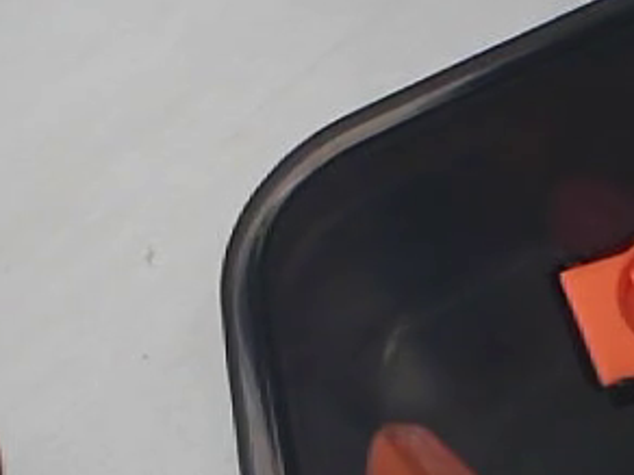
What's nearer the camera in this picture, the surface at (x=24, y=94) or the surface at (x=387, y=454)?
The surface at (x=387, y=454).
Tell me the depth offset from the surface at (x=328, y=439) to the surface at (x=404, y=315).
5.2 centimetres.
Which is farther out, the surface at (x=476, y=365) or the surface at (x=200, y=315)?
The surface at (x=200, y=315).
